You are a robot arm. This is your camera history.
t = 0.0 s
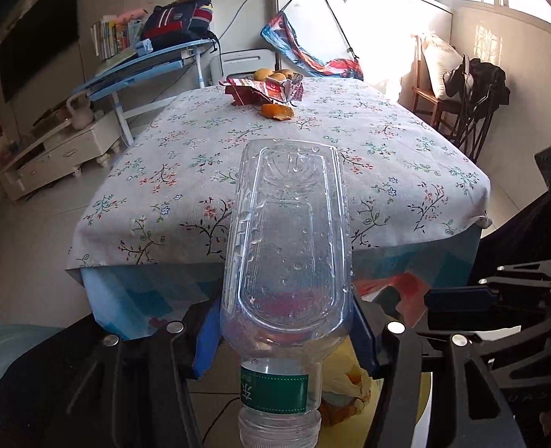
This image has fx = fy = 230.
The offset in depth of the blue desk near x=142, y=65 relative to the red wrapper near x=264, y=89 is 44.6cm.
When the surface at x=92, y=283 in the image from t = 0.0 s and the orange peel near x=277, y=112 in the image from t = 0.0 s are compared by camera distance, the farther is the orange peel near x=277, y=112 in the image from t = 0.0 s.
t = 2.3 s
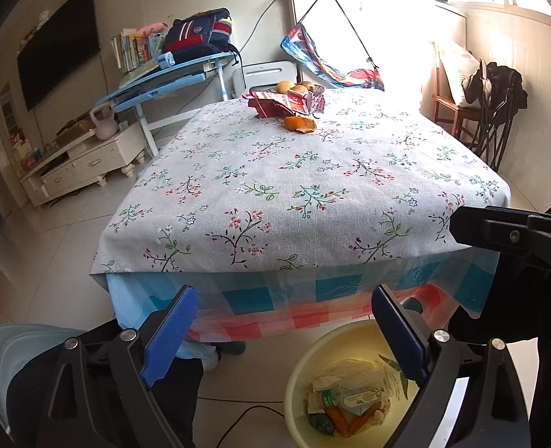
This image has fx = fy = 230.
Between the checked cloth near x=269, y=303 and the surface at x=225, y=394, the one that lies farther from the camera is the surface at x=225, y=394.
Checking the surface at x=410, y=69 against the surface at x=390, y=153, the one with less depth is the surface at x=390, y=153.
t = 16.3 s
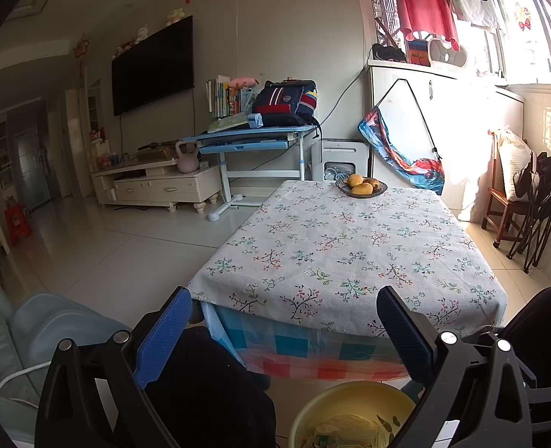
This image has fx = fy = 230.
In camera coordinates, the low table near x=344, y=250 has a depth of 38.6cm.
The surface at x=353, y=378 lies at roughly 37.8cm from the camera.
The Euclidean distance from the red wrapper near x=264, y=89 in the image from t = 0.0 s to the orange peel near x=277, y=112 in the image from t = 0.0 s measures 7.3cm.
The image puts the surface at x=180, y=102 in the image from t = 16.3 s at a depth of 171.3cm.
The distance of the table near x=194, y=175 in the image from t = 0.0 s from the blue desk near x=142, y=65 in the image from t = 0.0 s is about 109.0cm.
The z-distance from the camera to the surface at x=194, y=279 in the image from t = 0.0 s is 24.4cm.
